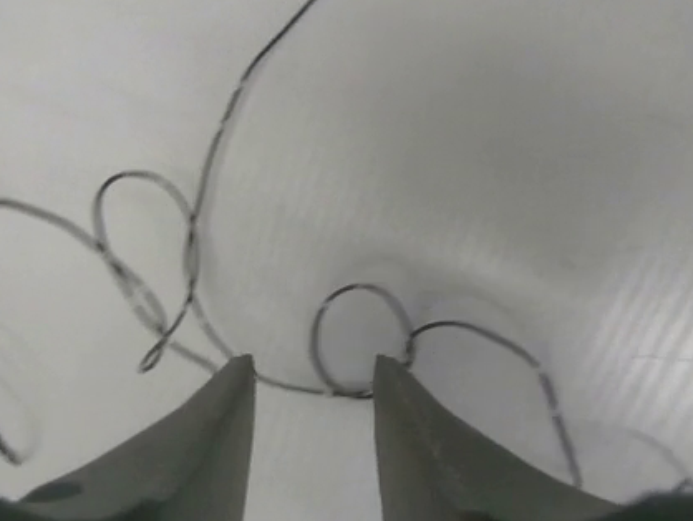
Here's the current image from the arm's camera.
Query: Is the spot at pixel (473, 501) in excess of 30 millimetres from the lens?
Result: yes
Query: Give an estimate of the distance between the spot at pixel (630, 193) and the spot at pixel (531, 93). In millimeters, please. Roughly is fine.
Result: 40 millimetres
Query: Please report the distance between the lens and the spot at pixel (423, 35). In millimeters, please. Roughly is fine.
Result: 200 millimetres
